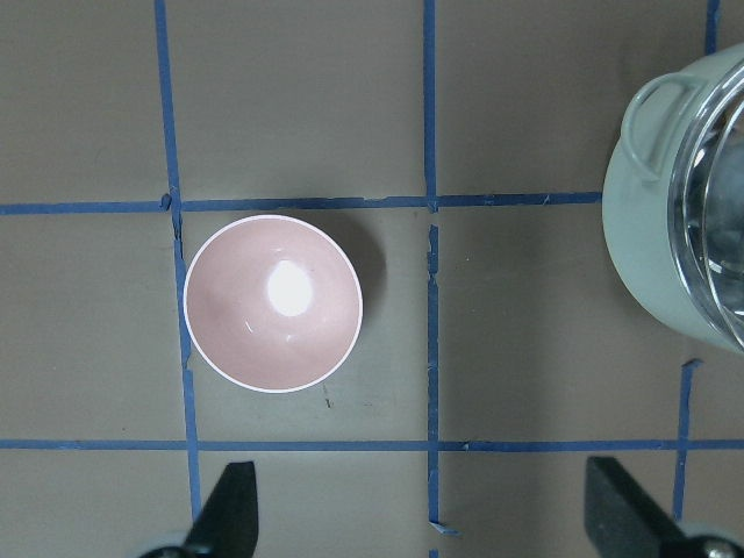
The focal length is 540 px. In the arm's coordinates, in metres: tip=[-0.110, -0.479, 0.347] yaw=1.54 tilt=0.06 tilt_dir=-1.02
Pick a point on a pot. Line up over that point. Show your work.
Pot: pixel (652, 233)
Spot straight below the gripper: (405, 291)
Gap right in the picture ~ 0.173 m
Gap up in the picture ~ 0.059 m
Picture right, in the arm's axes = (cos(yaw), sin(yaw)) = (cos(1.54), sin(1.54)) = (0.031, 1.000)
Picture up, in the arm's axes = (-sin(yaw), cos(yaw)) = (-1.000, 0.031)
Move = gap right * picture right + gap up * picture up = 0.173 * (0.031, 1.000) + 0.059 * (-1.000, 0.031) = (-0.054, 0.175) m
Goal = tip + move = (-0.110, -0.479) + (-0.054, 0.175) = (-0.164, -0.304) m
Length of the move = sqrt((-0.054)**2 + 0.175**2) = 0.183 m
Lined up already (within 0.02 m)? 0.183 >= 0.02, so no
